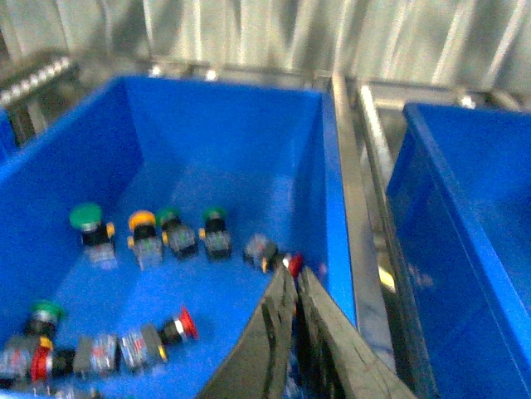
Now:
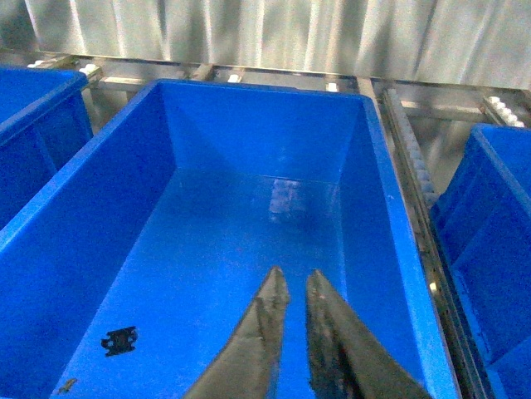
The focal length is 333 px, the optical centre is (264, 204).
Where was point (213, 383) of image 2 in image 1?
on the gripper
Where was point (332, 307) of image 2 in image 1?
on the gripper
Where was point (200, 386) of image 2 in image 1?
on the gripper
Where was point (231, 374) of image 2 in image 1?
on the gripper
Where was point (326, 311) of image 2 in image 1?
on the gripper
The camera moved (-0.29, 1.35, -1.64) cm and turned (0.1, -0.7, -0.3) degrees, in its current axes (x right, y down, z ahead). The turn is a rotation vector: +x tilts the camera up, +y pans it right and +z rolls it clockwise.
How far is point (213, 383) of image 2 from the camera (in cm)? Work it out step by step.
Match in image 1: it moves with the camera, so can't triangulate
Depth by eye ≈ 5.9 cm
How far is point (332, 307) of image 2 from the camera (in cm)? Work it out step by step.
Match in image 1: it moves with the camera, so can't triangulate
Depth by eye ≈ 7.8 cm
